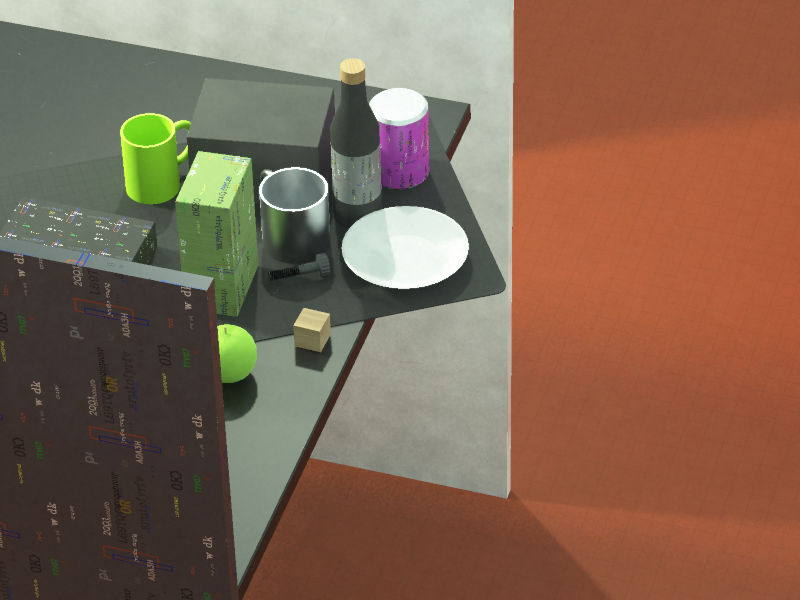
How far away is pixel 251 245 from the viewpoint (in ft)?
12.27

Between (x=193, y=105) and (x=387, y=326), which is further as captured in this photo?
(x=387, y=326)

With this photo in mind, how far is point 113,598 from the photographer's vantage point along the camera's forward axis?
339.2cm

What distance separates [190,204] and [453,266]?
1.135 feet

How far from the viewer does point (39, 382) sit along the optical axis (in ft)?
10.50

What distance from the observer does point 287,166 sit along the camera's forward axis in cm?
383.0

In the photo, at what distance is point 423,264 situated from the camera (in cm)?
377.9

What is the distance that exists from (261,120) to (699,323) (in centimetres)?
134.8

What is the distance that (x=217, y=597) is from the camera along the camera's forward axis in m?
3.34

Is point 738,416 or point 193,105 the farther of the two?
point 738,416

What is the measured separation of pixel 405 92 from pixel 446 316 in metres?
0.70

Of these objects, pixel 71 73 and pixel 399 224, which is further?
pixel 71 73

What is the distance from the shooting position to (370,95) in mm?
4043

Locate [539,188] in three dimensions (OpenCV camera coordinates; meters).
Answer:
(0.237, -0.189, 5.258)

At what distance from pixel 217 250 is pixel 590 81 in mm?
1934

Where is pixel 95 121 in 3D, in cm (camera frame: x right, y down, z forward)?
(-39.4, -23.1, 401.2)

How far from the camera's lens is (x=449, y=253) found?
12.418ft
